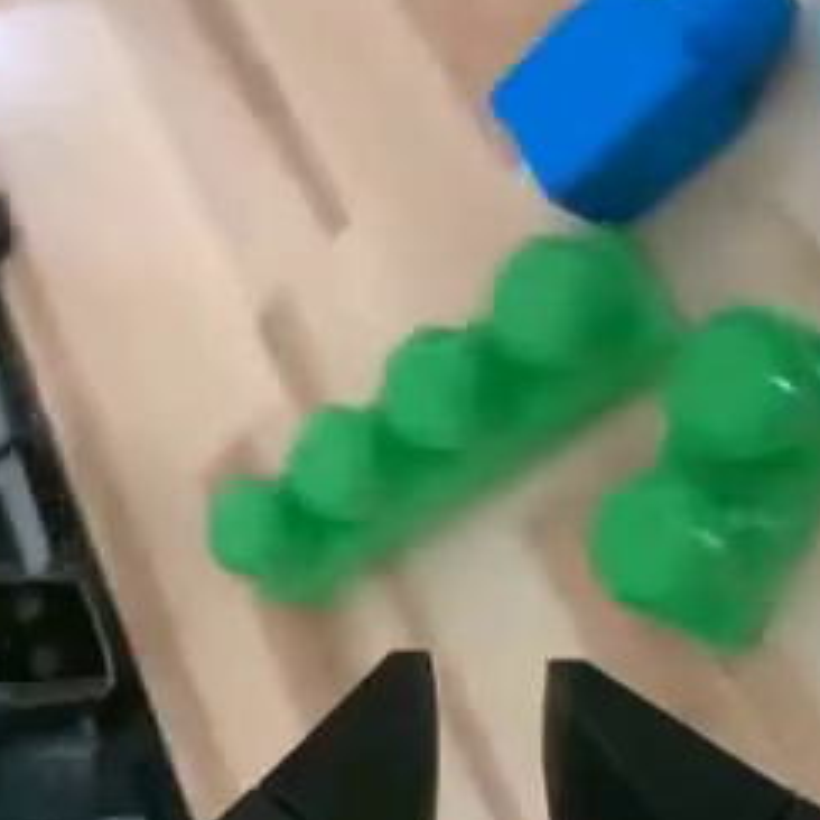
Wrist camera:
Q1. What's the end-to-end length of the small green brick @ (x=502, y=384)? [inches]
A1. 4.8 inches

Q2. Depth of the small green brick @ (x=502, y=384) from the viewer? [inches]
A2. 9.1 inches

